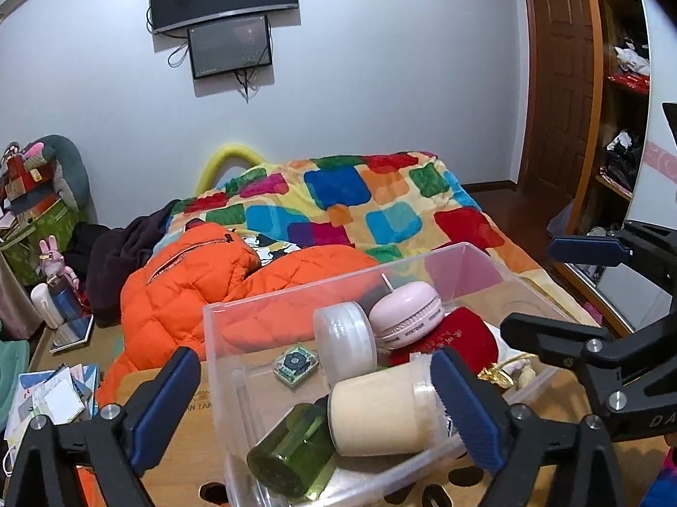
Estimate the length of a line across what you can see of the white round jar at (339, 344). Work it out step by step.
Actual span ≈ 4.3 cm
Edges: (317, 351), (373, 334)
Span in the image = √((373 − 317)² + (351 − 334)²) = 59 px
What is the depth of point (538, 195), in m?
1.81
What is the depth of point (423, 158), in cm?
78.5
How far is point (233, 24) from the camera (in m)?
1.03
